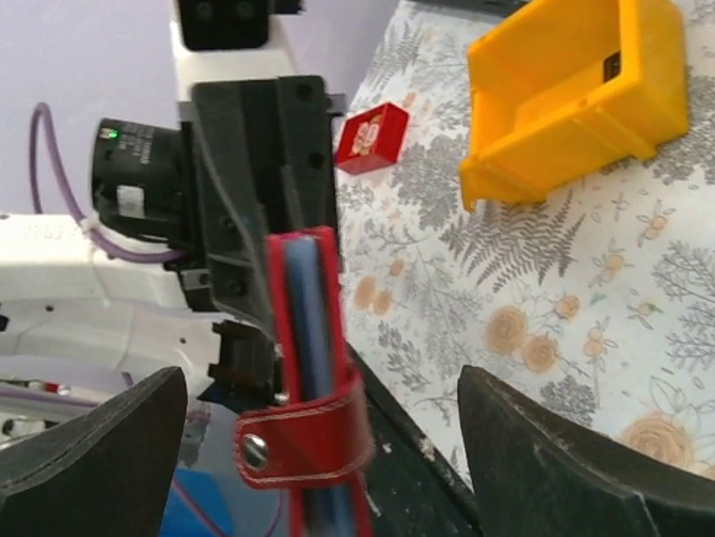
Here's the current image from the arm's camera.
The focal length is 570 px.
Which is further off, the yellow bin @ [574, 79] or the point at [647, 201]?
the yellow bin @ [574, 79]
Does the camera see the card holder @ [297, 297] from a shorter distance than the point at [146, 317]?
yes
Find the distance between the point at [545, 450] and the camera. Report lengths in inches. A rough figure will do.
4 inches
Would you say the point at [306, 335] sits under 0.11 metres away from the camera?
no
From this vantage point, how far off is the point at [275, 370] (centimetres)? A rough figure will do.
59 centimetres
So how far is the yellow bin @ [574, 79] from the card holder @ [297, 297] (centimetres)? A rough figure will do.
41 centimetres
